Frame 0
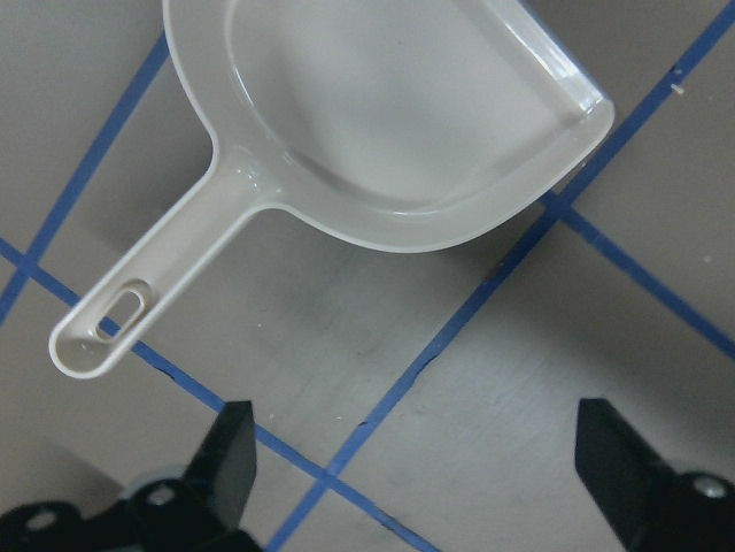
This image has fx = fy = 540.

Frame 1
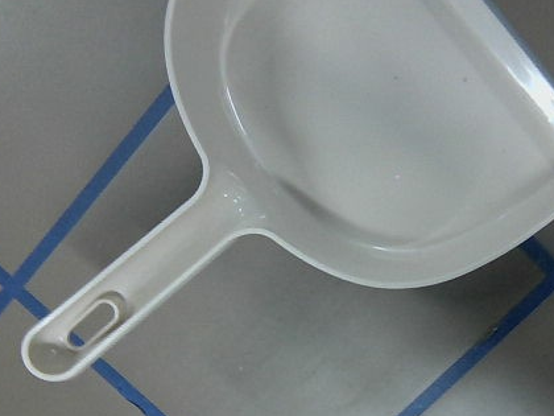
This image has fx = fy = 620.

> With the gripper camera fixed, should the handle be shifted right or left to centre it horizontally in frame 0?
right
